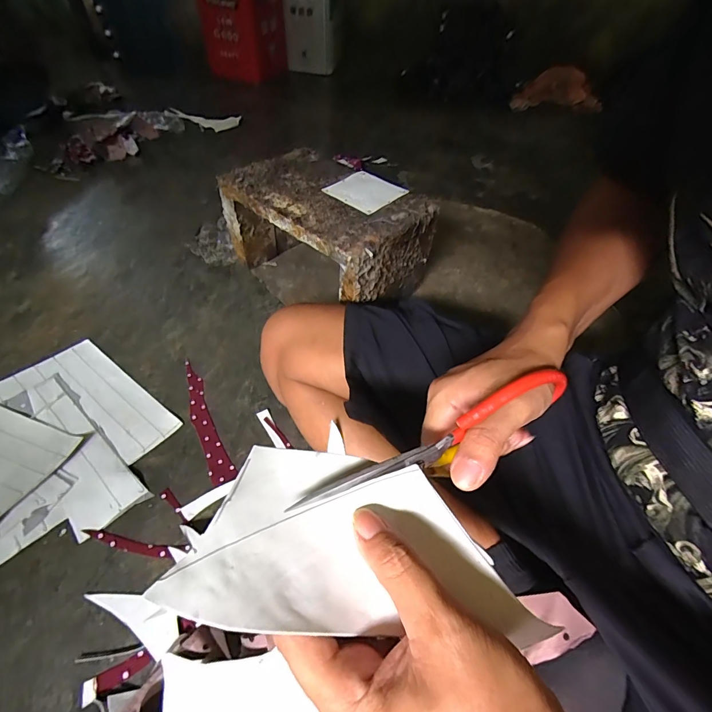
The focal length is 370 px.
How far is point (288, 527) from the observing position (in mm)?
196

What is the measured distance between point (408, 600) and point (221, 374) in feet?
1.503

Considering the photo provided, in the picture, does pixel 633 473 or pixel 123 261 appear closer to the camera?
pixel 633 473

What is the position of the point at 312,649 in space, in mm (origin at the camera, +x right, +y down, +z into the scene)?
(-19, 129, 164)

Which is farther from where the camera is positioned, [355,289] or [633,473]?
[355,289]

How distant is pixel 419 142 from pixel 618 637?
1327 mm

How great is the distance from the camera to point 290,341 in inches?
17.07

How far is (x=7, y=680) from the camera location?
1.117 ft

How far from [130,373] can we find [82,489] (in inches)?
6.99

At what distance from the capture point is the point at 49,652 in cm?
35.5

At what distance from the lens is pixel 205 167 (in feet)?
3.688

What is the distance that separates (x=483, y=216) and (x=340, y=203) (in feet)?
1.563

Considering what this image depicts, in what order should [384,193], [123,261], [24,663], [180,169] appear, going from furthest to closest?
[180,169] → [123,261] → [384,193] → [24,663]

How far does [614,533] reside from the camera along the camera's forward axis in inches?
11.10

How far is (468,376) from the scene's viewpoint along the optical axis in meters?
0.263

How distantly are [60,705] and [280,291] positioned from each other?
1.869 feet

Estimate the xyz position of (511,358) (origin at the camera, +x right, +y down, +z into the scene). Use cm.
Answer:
(10.9, 0.1, 26.2)

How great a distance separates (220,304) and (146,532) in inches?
14.87

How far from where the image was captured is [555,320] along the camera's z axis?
0.282m

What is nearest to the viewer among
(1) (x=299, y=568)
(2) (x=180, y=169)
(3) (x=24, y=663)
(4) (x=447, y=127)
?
(1) (x=299, y=568)

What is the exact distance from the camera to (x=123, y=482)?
0.450 metres

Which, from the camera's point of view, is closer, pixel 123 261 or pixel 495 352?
pixel 495 352

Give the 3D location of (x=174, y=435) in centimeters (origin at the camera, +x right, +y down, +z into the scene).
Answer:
(-24.2, 10.6, 49.8)
